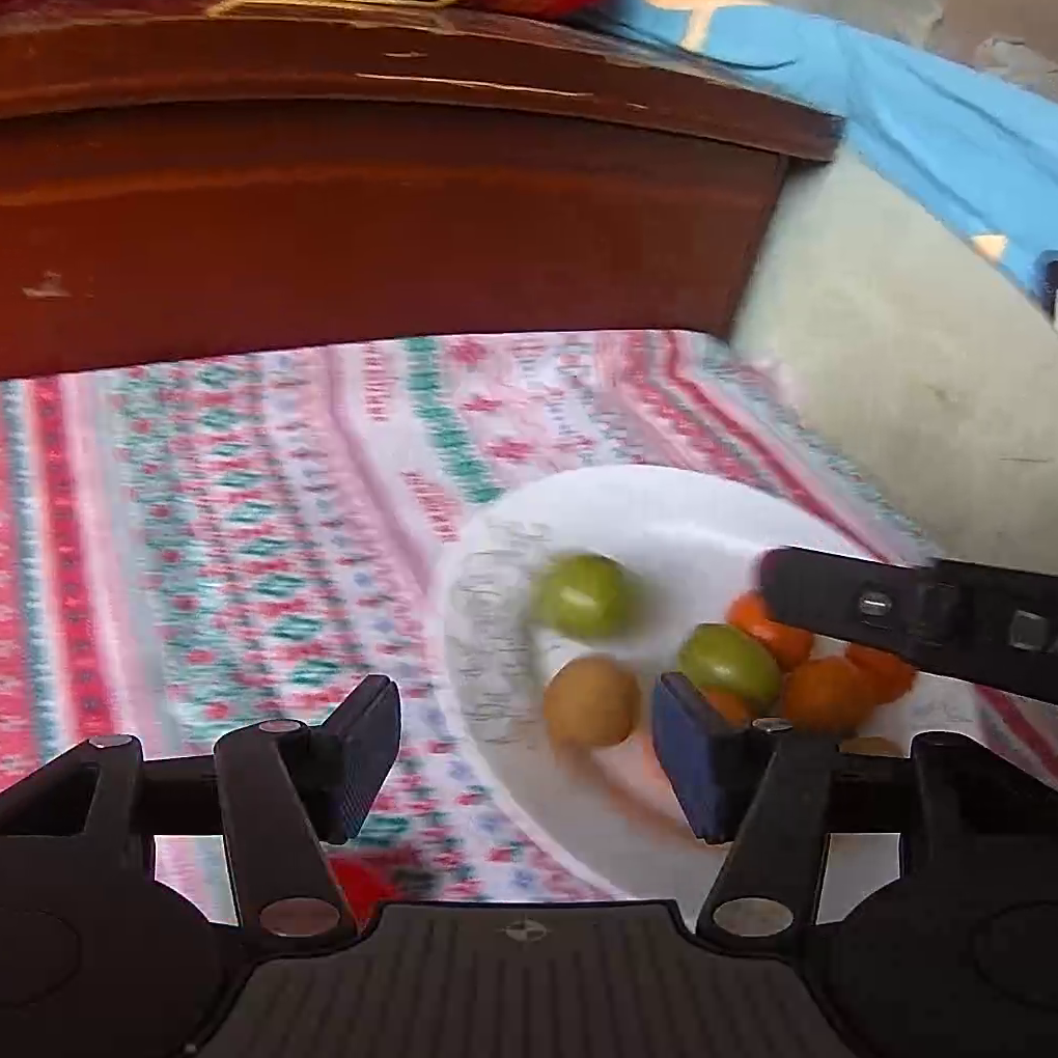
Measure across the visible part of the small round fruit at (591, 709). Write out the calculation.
Actual size ~ 2.7 cm
Edge pixels: (591, 655), (591, 747)
Apparent size = 747 - 655 = 92 px
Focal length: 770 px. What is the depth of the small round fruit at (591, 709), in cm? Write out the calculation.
Depth = focal length * actual size / apparent size = 770 * 2.7 / 92 = 22.6 cm
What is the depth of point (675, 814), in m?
0.209
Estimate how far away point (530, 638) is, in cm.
24.8
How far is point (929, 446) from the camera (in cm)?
37.8
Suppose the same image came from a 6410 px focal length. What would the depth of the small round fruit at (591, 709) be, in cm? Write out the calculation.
Depth = focal length * actual size / apparent size = 6410 * 2.7 / 92 = 188.1 cm
